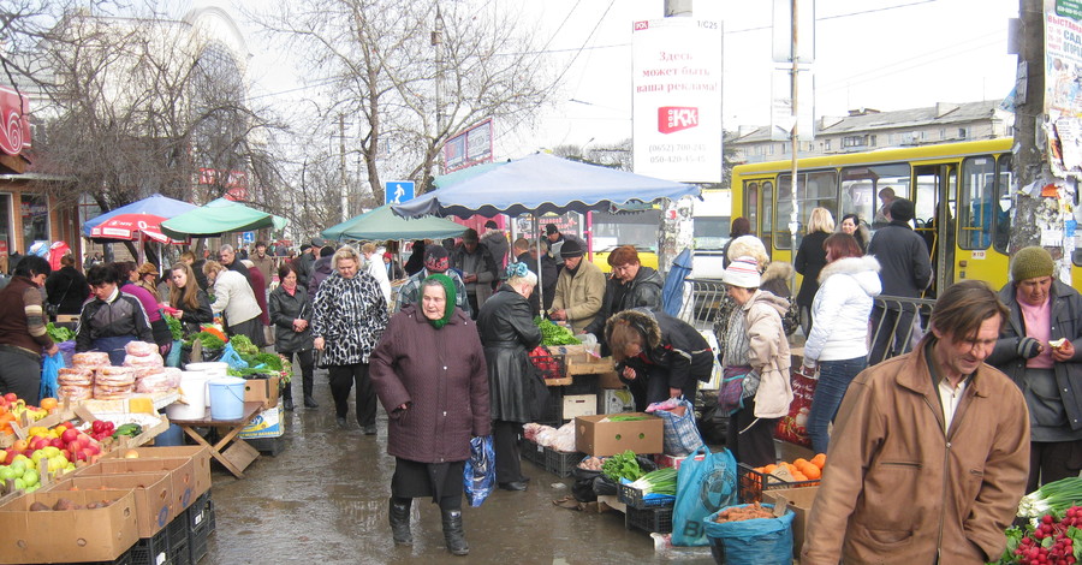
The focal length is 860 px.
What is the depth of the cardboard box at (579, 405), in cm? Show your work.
Endpoints: (562, 406), (597, 406)
Real size ≈ 34.6 cm
Size in the image = 597 - 562 = 35 px
Distance = focal length × real size / size in the image = 860 × 34.6 / 35 = 850.2 cm
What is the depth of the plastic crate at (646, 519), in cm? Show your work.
Endpoints: (625, 520), (671, 521)
Real size ≈ 31.3 cm
Size in the image = √((671 - 625)² + (521 - 520)²) = 46 px
Distance = focal length × real size / size in the image = 860 × 31.3 / 46 = 585.2 cm
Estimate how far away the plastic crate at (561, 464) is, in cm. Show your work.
Endpoints: (543, 455), (584, 455)
Real size ≈ 34.9 cm
Size in the image = 584 - 543 = 41 px
Distance = focal length × real size / size in the image = 860 × 34.9 / 41 = 732.0 cm
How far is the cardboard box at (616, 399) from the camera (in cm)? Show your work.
Endpoints: (602, 404), (634, 404)
Real size ≈ 31.8 cm
Size in the image = 634 - 602 = 32 px
Distance = focal length × real size / size in the image = 860 × 31.8 / 32 = 854.6 cm
